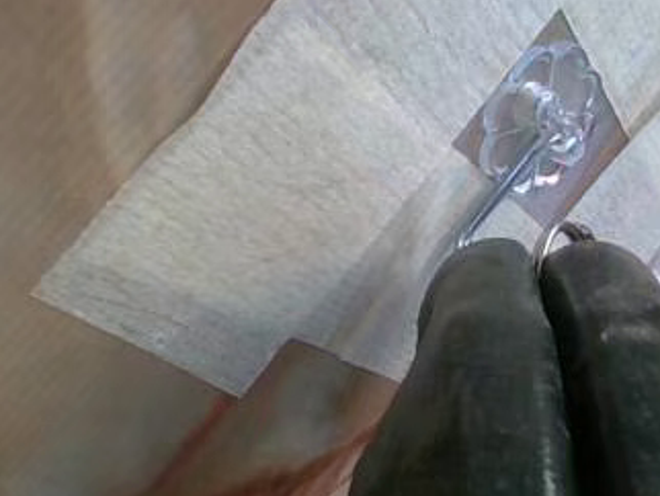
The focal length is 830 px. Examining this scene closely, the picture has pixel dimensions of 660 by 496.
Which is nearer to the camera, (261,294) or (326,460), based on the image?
(261,294)

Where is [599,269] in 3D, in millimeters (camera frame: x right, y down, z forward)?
(32, 3, 96)

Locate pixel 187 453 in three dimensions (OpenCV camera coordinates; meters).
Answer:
(-0.018, 0.027, 0.109)

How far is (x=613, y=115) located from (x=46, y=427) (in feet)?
0.300

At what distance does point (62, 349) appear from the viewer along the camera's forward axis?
0.091 meters

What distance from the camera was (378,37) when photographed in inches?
3.70

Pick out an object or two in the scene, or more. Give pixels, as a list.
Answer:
- thin metal ring (564, 228)

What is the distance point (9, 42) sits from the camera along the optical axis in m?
0.074

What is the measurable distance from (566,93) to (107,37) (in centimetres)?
6.6

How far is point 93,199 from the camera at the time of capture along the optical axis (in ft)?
0.279

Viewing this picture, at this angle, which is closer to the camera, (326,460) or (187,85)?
(187,85)

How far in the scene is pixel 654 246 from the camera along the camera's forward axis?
0.503 ft

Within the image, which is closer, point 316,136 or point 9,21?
point 9,21

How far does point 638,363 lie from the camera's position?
0.066 metres

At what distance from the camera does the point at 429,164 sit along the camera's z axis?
107mm

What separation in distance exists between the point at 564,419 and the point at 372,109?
0.151 feet

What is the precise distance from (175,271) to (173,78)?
0.072ft

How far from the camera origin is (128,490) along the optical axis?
0.106 metres
